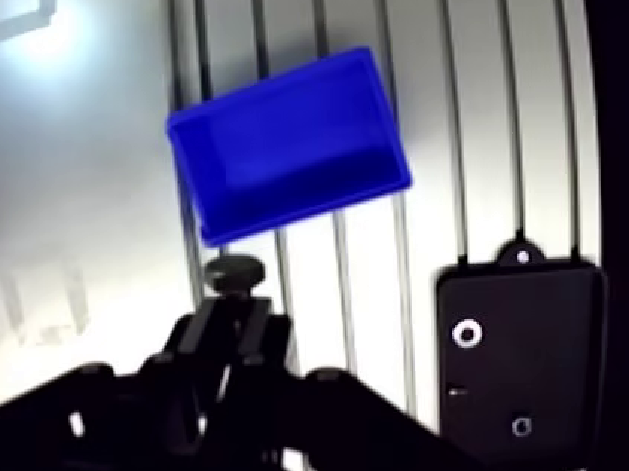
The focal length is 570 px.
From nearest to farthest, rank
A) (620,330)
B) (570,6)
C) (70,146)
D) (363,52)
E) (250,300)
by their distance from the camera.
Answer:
1. (250,300)
2. (363,52)
3. (570,6)
4. (70,146)
5. (620,330)

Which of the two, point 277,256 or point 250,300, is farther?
point 277,256

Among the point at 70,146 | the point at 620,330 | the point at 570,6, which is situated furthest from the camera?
the point at 620,330

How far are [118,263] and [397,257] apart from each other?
0.243 m

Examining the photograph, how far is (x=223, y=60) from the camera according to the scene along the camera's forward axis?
0.457 metres

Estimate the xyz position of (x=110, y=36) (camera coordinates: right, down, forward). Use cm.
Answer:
(-17.7, -17.4, 45.1)

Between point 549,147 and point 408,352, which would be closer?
point 549,147

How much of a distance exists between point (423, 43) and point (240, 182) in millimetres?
188

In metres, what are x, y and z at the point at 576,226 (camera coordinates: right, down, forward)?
(0.224, -0.009, 0.454)

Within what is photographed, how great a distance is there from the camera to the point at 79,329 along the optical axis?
50.0 cm

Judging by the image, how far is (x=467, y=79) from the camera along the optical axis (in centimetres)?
43.8

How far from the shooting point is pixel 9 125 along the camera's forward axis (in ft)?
1.560

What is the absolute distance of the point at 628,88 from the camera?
129.5 centimetres

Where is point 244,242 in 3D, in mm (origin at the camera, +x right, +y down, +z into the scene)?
(-59, 6, 482)

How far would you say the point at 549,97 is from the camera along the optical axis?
0.433 m

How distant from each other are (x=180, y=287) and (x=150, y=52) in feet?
0.666

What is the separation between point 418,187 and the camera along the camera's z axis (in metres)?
0.458

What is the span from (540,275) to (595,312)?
0.068 m

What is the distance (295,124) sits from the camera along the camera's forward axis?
45.8 centimetres

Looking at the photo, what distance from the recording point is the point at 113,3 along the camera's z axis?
1.465 ft

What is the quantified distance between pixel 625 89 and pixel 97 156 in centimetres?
133.2

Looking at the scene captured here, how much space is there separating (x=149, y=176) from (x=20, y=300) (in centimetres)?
19.1
